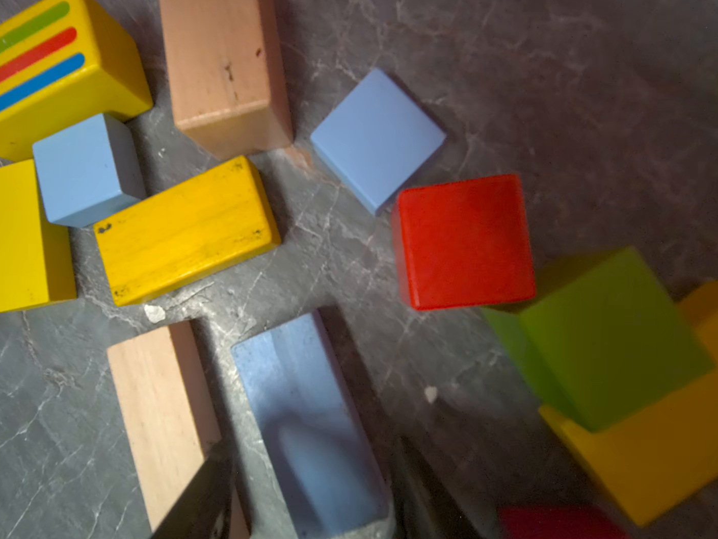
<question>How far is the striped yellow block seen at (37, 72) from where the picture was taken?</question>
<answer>roughly 93 mm</answer>
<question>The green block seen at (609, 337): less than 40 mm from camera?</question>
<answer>no</answer>
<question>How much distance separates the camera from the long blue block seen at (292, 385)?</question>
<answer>roughly 104 mm</answer>
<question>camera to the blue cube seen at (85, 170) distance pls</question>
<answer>roughly 106 mm</answer>
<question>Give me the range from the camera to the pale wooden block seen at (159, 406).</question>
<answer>roughly 104 mm</answer>
